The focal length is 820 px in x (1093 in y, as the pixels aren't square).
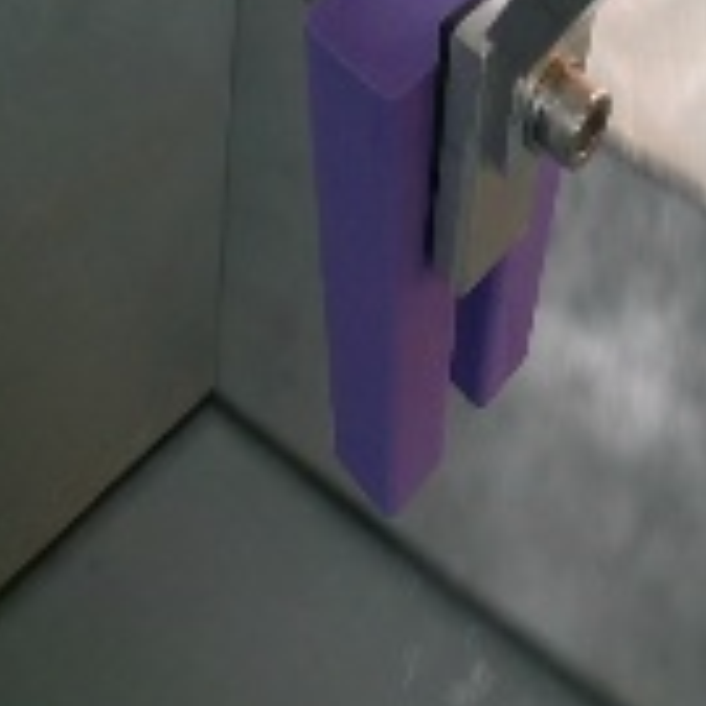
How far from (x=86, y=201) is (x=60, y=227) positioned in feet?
0.064

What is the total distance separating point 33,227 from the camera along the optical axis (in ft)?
1.192

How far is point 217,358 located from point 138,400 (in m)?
0.060

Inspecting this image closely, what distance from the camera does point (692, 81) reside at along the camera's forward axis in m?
0.506

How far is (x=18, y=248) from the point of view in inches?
14.02

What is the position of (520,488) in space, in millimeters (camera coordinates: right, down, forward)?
(85, 52, 413)

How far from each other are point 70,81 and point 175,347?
110 millimetres

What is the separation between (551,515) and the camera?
1.339 ft

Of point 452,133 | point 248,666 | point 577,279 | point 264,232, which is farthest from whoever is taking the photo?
point 264,232

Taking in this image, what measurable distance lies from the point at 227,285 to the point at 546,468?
189 mm

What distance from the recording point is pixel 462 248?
0.134 metres

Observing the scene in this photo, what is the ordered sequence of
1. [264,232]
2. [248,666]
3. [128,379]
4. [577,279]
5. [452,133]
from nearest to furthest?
[452,133], [248,666], [128,379], [577,279], [264,232]

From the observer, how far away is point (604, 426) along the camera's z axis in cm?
41.5

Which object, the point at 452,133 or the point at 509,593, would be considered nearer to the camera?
the point at 452,133

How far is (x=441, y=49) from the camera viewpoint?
121 mm

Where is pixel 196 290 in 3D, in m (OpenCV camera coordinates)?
(-0.085, -0.026, 0.446)

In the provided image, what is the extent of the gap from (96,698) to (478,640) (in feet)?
0.588

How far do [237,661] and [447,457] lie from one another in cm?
13.4

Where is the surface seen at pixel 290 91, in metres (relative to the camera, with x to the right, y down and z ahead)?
(-0.037, -0.116, 0.483)

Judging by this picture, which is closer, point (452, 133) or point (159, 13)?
point (452, 133)

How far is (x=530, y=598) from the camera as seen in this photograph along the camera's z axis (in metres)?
0.401

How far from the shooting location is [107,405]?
386 mm
